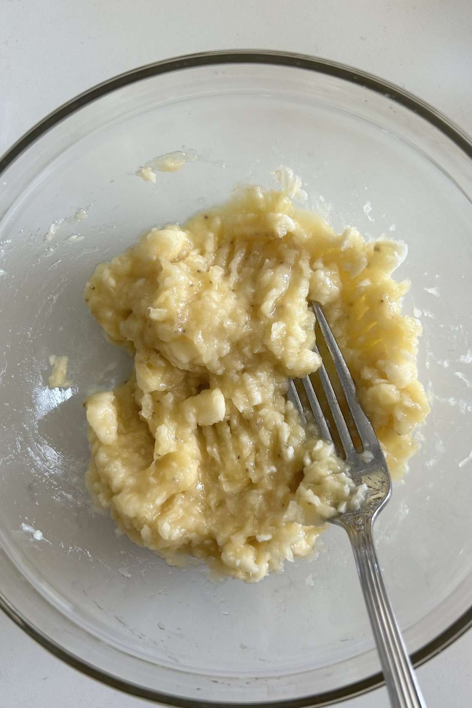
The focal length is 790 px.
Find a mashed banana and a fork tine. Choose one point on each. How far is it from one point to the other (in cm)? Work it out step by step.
Mashed banana: pixel (235, 375), depth ≈ 27.0 cm
Fork tine: pixel (345, 382), depth ≈ 27.0 cm
Offset across the image ≈ 3.8 cm
Depth offset = 27.0 − 27.0 = 0.0 cm
Total distance = √(offset across the image² + depth offset²) = √(3.8² + 0.0²) = 3.8 cm
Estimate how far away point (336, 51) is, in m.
0.34
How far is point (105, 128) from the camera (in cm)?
29.4
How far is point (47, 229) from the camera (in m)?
0.29
